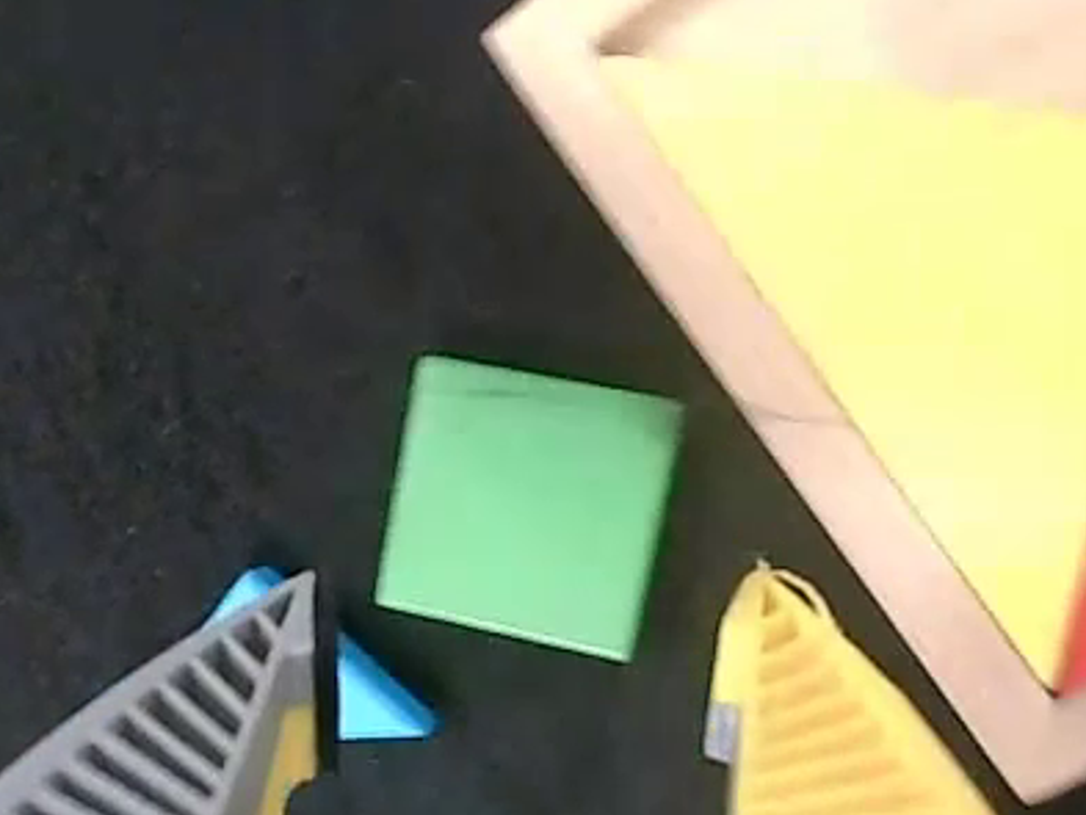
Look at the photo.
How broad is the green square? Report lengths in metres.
0.036
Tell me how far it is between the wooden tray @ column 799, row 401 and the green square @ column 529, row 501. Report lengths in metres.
0.037
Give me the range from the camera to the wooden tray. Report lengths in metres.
0.160
